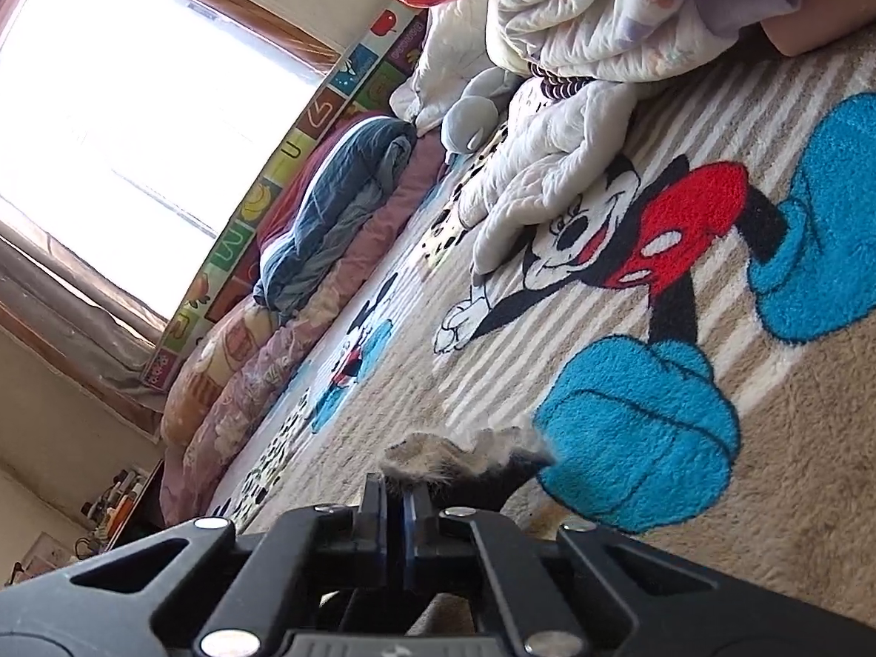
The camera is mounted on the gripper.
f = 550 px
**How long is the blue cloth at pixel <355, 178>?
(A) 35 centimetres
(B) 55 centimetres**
(B)

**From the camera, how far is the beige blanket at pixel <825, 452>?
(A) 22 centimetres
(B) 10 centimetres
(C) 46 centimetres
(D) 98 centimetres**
(B)

